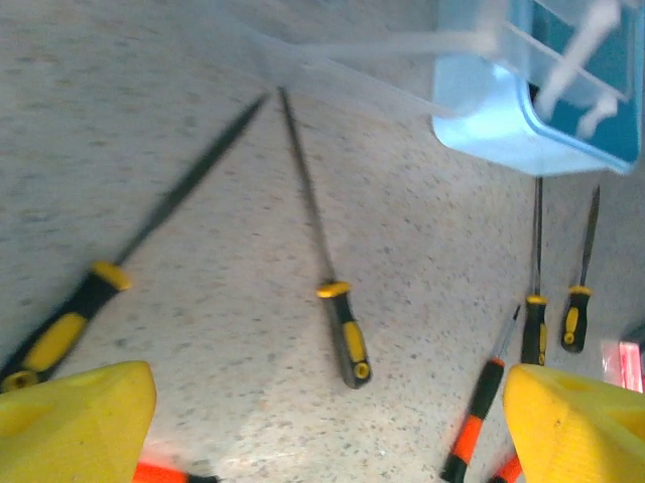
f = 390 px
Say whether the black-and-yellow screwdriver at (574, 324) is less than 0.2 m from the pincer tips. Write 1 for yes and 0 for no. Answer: 0
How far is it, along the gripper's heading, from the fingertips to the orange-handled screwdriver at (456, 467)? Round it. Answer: 0.10 m.
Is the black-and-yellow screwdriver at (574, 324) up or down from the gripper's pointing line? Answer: Down.
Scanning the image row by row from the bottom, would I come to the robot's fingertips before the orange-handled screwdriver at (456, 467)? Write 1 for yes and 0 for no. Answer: 0.
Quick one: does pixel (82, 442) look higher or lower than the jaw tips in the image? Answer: Lower.
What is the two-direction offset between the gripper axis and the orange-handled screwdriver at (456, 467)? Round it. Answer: 0.09 m to the right / 0.19 m down.
